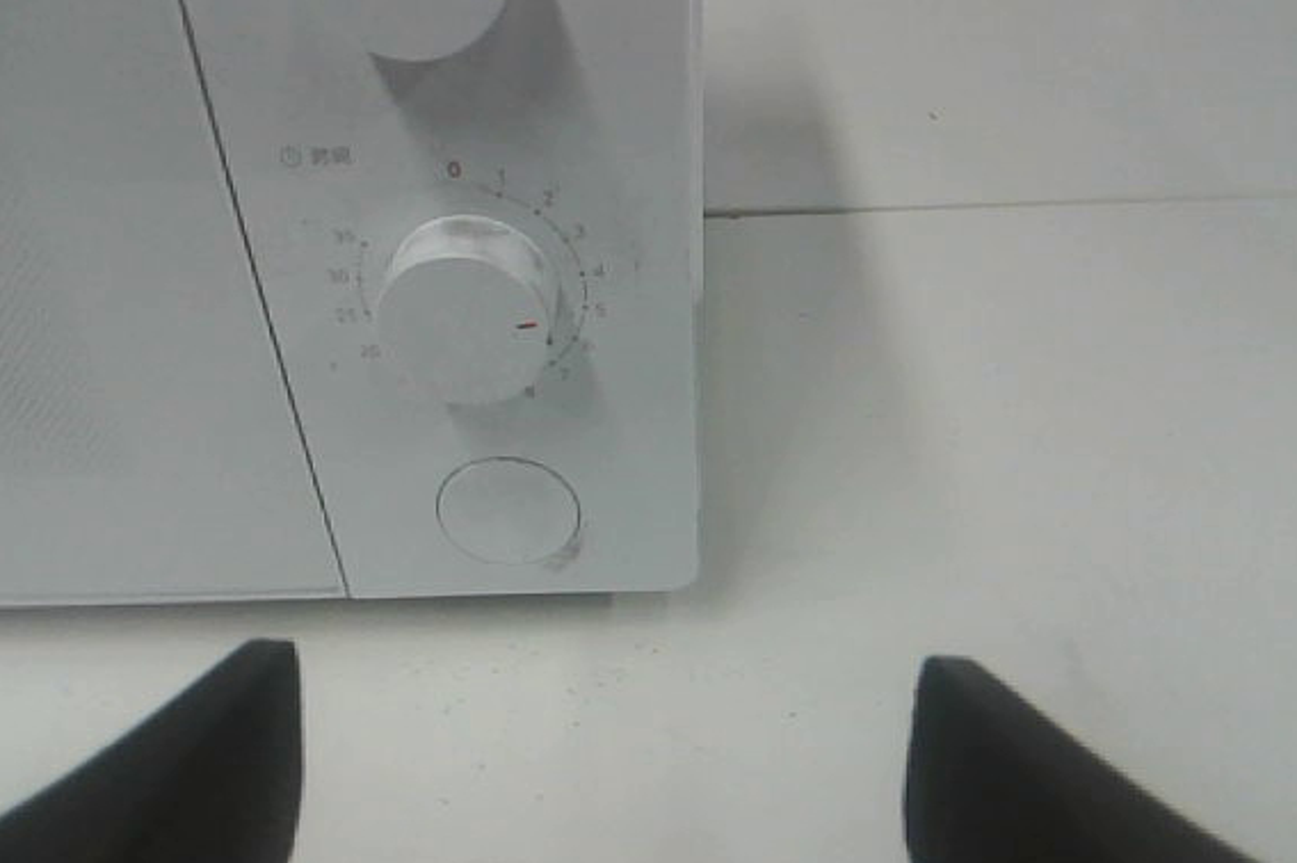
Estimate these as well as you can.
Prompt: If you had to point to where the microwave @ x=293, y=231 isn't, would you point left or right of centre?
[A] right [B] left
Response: A

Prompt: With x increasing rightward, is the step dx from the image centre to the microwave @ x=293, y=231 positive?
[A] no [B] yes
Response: A

